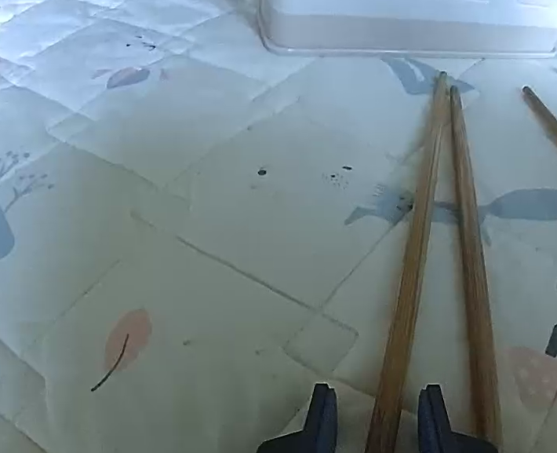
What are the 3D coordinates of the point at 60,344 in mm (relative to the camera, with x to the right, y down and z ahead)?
(-70, 34, 137)

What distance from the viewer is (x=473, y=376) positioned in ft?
0.423

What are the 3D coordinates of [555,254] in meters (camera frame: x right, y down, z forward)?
(0.103, 0.009, 0.160)

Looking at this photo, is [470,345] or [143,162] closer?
[470,345]

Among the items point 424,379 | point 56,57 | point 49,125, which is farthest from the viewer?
point 56,57

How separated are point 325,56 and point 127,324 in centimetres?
17.3

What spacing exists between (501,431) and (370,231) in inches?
3.16

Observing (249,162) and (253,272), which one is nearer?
(253,272)

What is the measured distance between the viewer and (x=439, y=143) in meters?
0.200

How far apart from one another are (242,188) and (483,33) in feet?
0.578

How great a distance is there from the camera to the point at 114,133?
20.2 cm

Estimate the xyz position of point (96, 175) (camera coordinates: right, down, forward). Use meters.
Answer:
(-0.074, -0.021, 0.185)

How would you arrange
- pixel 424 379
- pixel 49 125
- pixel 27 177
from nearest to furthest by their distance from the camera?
pixel 424 379
pixel 27 177
pixel 49 125

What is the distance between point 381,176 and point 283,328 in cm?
7.6

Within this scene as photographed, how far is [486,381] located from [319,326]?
0.173 ft

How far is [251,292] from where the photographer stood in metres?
0.150

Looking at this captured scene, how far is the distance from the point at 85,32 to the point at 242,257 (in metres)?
0.205

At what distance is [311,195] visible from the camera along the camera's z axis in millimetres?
177

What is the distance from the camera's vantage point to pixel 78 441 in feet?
0.386

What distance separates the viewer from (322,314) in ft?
0.474

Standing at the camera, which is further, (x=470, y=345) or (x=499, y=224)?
(x=499, y=224)

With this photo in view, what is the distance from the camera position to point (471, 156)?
19.5 cm

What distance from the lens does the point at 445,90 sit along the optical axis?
0.744 feet
